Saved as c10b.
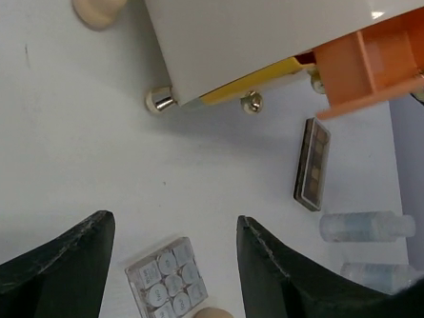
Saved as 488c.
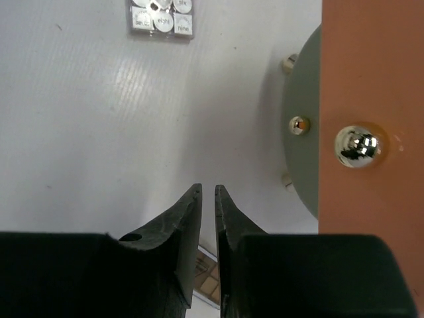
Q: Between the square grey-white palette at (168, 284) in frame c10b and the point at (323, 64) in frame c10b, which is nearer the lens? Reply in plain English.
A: The point at (323, 64) in frame c10b, by the look of it.
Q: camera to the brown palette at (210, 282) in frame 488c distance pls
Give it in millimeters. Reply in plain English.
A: Close to 317 millimeters.
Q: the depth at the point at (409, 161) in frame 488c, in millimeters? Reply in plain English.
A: Maybe 107 millimeters.
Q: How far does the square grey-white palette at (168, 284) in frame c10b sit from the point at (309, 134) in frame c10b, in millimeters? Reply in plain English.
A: Best guess: 317 millimeters.
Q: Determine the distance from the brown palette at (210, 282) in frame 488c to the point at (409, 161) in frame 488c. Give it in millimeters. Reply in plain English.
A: Close to 273 millimeters.
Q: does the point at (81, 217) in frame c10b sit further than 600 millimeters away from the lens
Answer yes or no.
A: No
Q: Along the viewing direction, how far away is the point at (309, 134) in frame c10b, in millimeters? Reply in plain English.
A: Depth: 547 millimeters.
